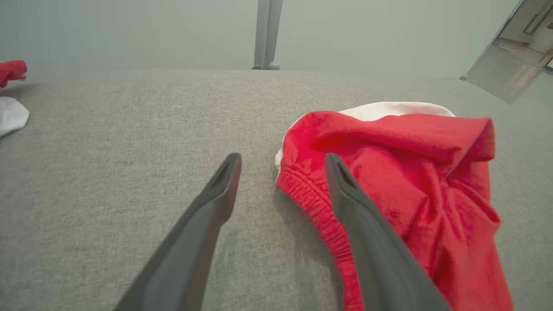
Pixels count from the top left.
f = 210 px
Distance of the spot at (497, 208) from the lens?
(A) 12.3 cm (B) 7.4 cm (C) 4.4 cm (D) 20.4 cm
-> (D)
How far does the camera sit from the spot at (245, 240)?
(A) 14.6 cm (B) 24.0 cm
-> (A)
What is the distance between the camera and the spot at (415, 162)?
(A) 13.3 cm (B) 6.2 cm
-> (A)
